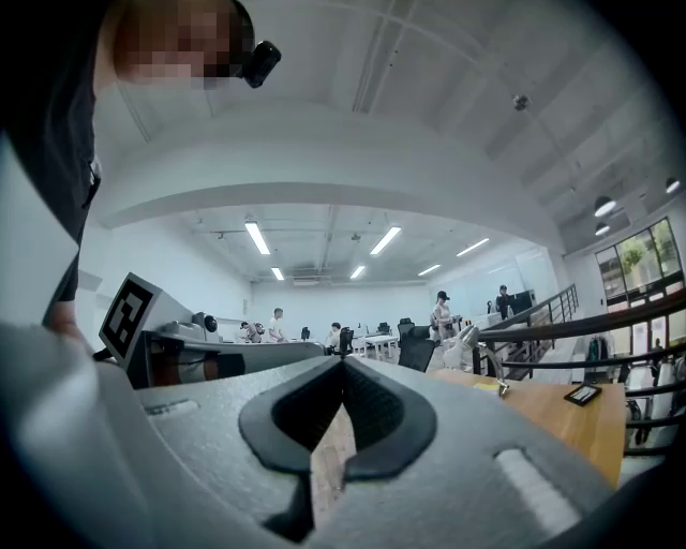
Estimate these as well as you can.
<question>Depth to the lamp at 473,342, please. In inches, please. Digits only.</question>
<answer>13.7</answer>
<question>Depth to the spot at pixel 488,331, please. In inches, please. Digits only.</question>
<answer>37.6</answer>
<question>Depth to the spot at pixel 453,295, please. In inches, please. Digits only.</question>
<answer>226.5</answer>
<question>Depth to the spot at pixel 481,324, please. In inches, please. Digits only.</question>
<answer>74.2</answer>
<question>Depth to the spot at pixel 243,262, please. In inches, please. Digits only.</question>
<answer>182.7</answer>
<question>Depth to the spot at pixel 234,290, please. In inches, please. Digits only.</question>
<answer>180.3</answer>
